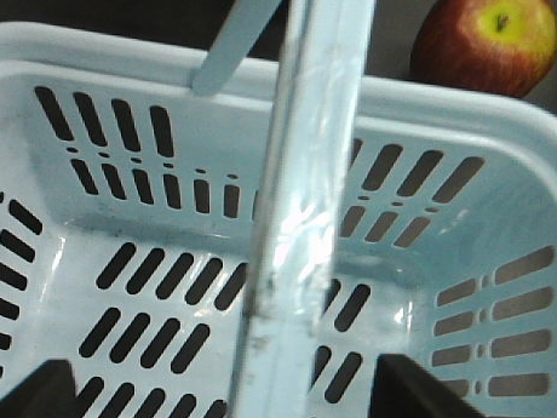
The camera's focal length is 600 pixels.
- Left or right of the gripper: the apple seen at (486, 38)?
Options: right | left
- right
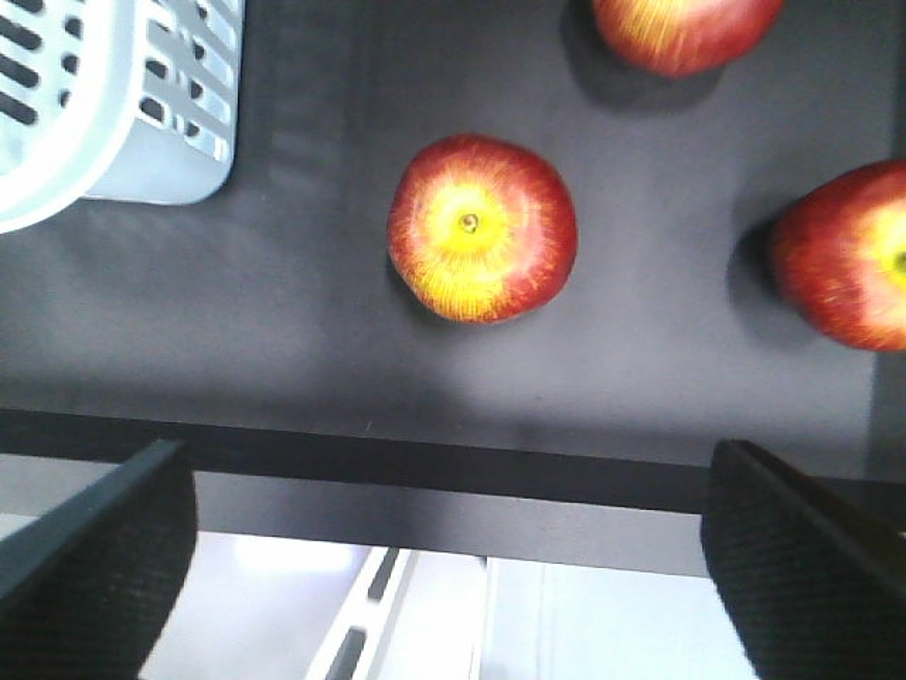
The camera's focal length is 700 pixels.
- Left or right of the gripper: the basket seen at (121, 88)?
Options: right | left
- left
